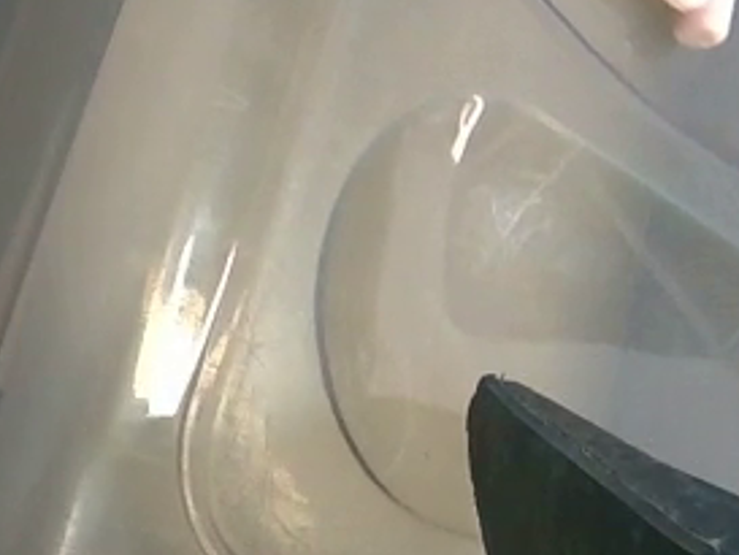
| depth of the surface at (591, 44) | 19.7 centimetres |
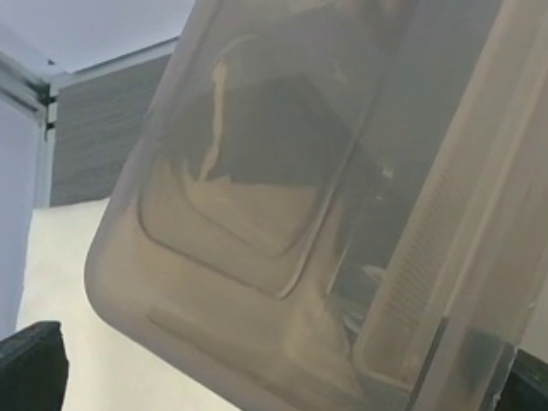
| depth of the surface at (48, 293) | 50.9 centimetres |
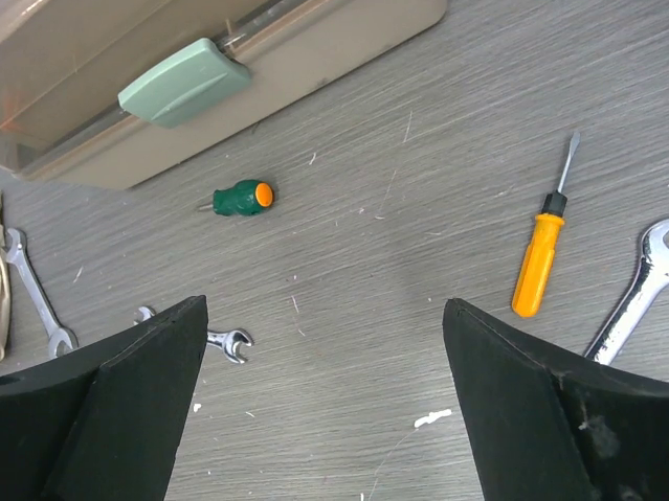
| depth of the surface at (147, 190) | 47.3 centimetres |
